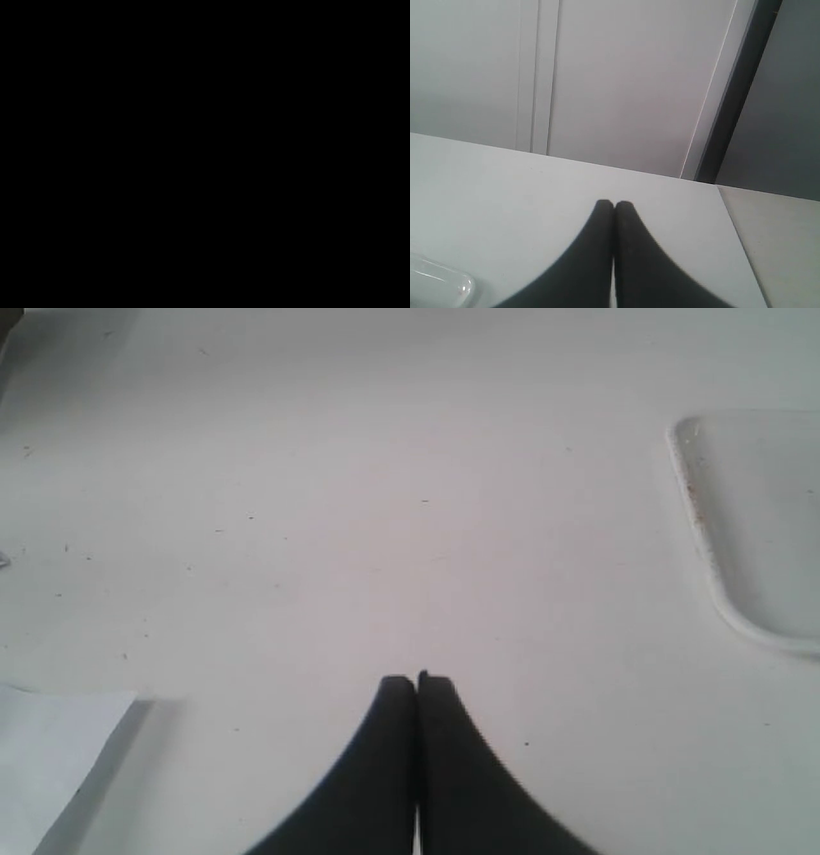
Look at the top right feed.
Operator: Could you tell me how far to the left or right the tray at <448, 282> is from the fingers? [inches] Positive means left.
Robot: +8.8
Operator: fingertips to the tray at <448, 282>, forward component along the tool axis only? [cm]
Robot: 24.1
